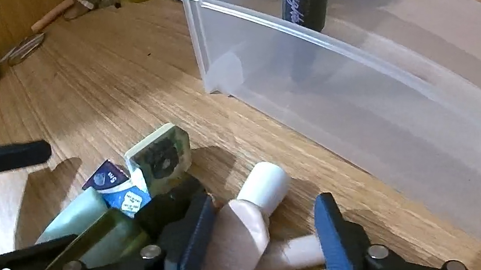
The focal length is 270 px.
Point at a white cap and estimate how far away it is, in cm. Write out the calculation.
Location: (265, 187)
Endpoints: (248, 176), (283, 198)
Apparent size = sqrt((283 - 248)^2 + (198 - 176)^2) = 41 px
True size ≈ 2.0 cm
Distance = focal length * true size / apparent size = 270 * 2.0 / 41 = 13.2 cm
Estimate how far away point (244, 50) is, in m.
0.138
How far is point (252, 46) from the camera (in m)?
0.131
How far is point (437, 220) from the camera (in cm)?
12.9
